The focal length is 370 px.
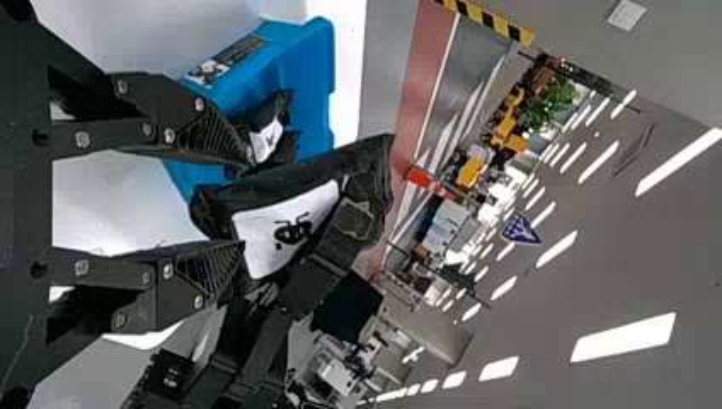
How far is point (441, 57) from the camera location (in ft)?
12.11

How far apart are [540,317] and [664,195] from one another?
2031 mm

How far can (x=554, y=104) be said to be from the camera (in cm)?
1001.1

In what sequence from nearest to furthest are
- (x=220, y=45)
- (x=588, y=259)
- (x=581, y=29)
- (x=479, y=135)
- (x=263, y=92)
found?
1. (x=220, y=45)
2. (x=263, y=92)
3. (x=581, y=29)
4. (x=588, y=259)
5. (x=479, y=135)

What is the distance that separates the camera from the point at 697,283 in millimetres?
2663

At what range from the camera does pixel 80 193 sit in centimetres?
35.1

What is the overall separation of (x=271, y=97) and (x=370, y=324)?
16.184ft

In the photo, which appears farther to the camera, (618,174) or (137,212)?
(618,174)

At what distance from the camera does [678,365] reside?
7.774 feet

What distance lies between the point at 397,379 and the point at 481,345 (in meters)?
2.70

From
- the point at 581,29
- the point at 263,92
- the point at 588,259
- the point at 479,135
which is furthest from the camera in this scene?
the point at 479,135

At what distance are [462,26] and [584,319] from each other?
3236 millimetres

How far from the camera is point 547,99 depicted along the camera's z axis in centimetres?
1006.2

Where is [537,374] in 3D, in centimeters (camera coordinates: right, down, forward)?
(190.7, 185.6, 396.5)

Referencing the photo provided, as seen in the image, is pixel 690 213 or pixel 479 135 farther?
pixel 479 135

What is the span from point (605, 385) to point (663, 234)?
1.59 m

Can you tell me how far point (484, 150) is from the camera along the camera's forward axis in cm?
866.0

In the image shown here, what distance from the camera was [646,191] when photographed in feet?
14.05

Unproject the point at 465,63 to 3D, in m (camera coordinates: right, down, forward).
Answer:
(1.301, -1.739, 4.582)

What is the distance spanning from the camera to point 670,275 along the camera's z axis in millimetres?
2985

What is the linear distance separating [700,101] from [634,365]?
194.5 centimetres

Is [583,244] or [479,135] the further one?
[479,135]

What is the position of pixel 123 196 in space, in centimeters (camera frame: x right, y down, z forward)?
(-25.7, -0.7, 39.5)
